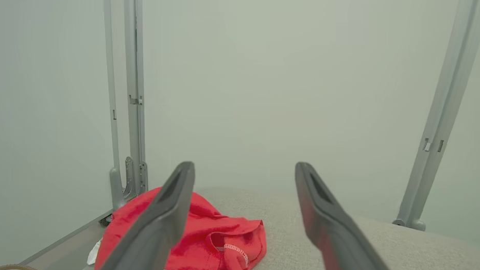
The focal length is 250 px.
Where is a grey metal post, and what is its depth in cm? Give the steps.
Location: (450, 77)
Endpoints: (434, 98), (459, 106)
Span in the image = √((459 − 434)² + (106 − 98)²) = 26 px
Actual span ≈ 7.1 cm
Distance from the camera = focal length × actual span ÷ span in the image = 250 × 7.1 ÷ 26 = 68.3 cm
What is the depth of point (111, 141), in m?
0.904
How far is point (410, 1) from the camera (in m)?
0.635
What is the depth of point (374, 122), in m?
0.736
